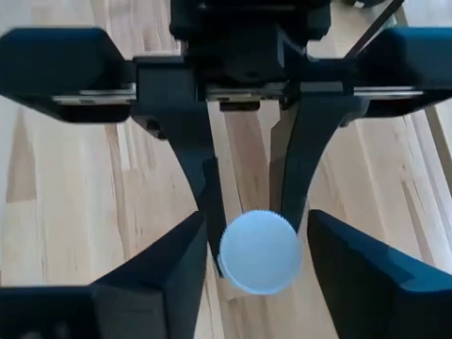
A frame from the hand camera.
**Question:** Set the gripper width for the white cap located at (x=260, y=245): how wide is it?
A: 2.6 centimeters
B: 1.2 centimeters
C: 0.2 centimeters
D: 0.5 centimeters
**Answer:** A

**Question:** From the camera, how far is the white cap located at (x=260, y=245)?
A: 5.6 centimeters
B: 17.1 centimeters
C: 9.7 centimeters
**Answer:** C

